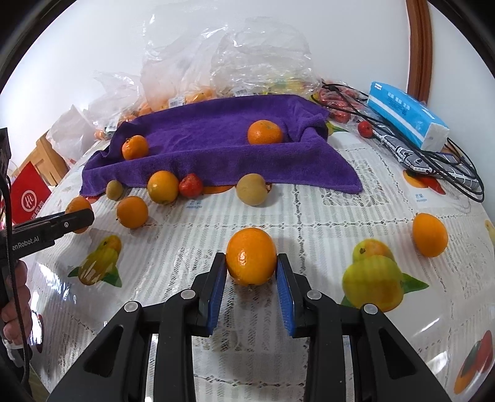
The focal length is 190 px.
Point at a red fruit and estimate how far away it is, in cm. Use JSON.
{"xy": [191, 185], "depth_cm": 17.3}
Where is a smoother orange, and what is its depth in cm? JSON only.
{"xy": [251, 251], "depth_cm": 10.5}
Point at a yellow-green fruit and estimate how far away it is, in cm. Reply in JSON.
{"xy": [372, 280], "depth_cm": 11.1}
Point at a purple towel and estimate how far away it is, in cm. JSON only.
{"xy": [201, 138], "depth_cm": 26.8}
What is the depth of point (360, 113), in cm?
25.4
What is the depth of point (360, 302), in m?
0.102
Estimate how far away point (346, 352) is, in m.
0.081
